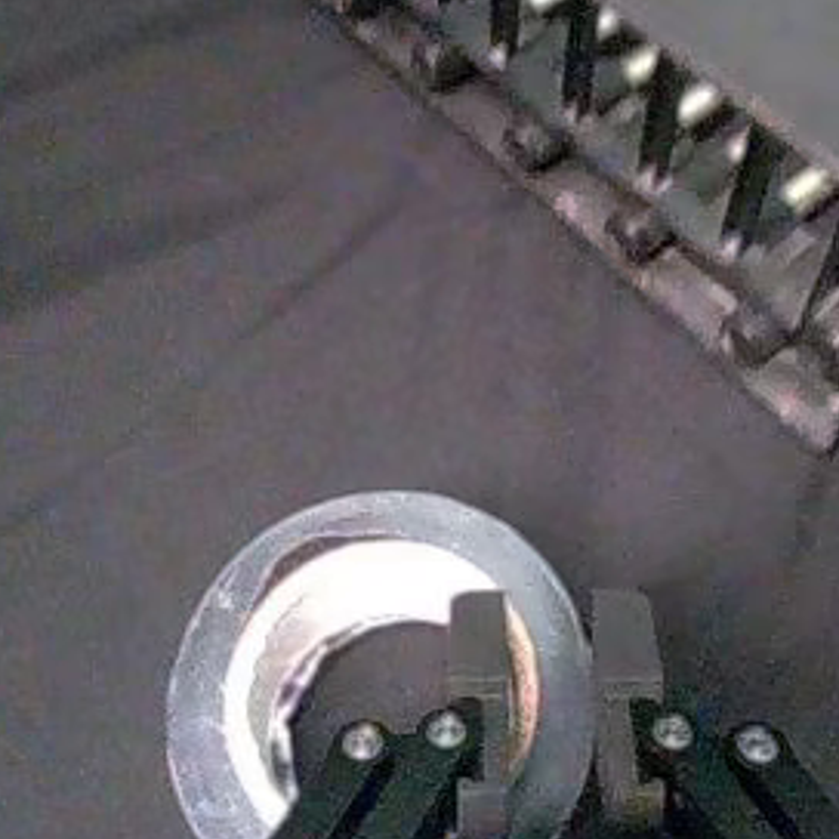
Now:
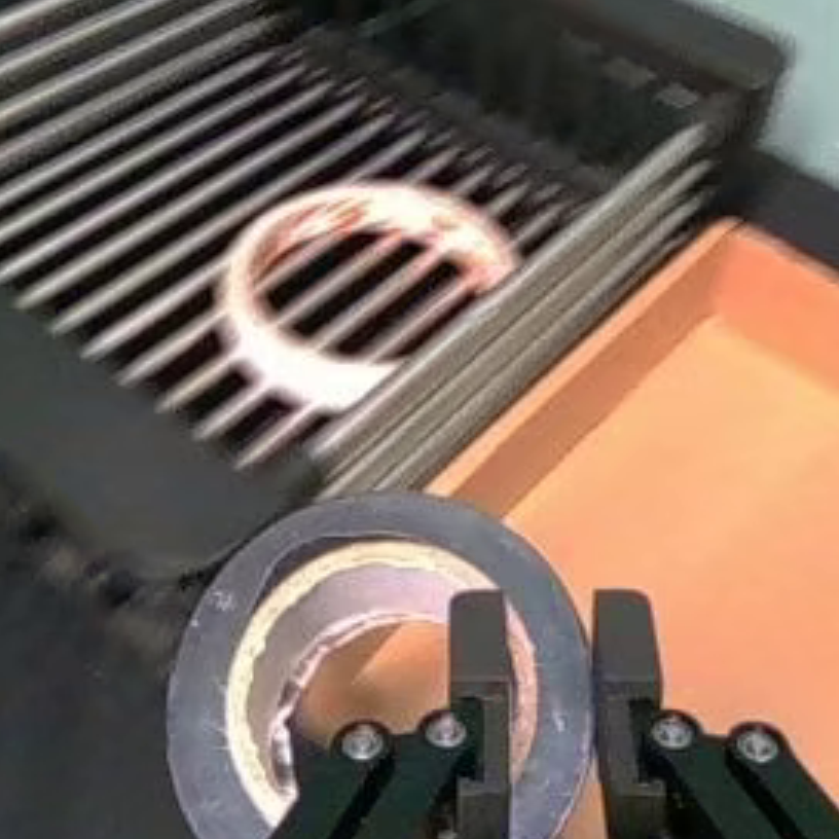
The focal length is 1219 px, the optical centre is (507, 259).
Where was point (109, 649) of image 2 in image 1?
[638, 307]
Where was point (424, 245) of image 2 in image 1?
out of view
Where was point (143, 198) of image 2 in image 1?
out of view
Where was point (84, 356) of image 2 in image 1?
out of view
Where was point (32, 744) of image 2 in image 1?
[556, 402]
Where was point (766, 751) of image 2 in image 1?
on the gripper
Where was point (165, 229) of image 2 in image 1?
out of view
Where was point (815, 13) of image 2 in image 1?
out of view
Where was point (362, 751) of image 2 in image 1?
on the gripper
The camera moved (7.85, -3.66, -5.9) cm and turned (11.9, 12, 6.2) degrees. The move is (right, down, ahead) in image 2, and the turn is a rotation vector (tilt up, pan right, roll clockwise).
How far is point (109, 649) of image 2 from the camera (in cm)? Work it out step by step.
Match in image 1: (638, 307)
Lens distortion: small
With the camera's turn undone = (638, 307) rotated by (-11.9, -12, -6.2) degrees = (400, 566)
Parallax in x = 400 - 109 = 291 px
Pixels from centre = 400 - 507 = -107 px
Depth = (focal length × move right - pixels from centre × move ahead) / parallax = (1219 × 7.85 - (-107) × (-5.9)) / 291 = (9569.15 - 631.3) / 291 = 8937.85 / 291 = 30.7 cm
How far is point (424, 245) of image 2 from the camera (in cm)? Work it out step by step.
Match in image 1: out of view, so can't triangulate
Estimated depth ≈ 42.2 cm
